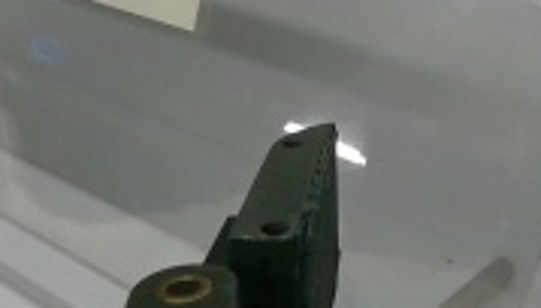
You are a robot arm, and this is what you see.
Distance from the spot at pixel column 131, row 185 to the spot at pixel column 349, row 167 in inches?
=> 3
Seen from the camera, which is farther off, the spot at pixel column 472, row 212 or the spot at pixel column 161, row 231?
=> spot at pixel column 161, row 231
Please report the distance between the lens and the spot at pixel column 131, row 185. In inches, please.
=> 8
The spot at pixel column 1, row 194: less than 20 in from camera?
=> Yes.
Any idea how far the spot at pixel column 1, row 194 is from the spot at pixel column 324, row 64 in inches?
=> 4
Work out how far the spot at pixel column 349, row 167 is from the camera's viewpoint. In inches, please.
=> 7
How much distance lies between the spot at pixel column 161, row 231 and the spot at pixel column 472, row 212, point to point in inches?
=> 4
